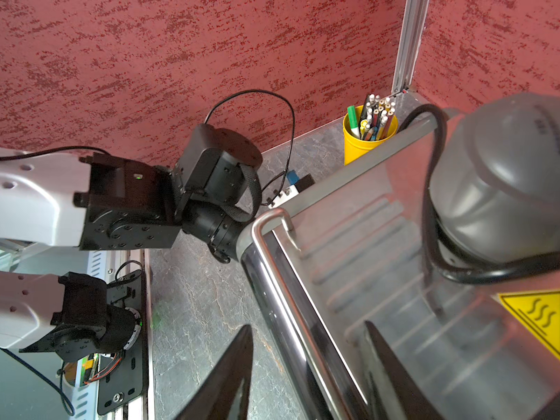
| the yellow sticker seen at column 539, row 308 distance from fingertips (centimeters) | 11.0 |
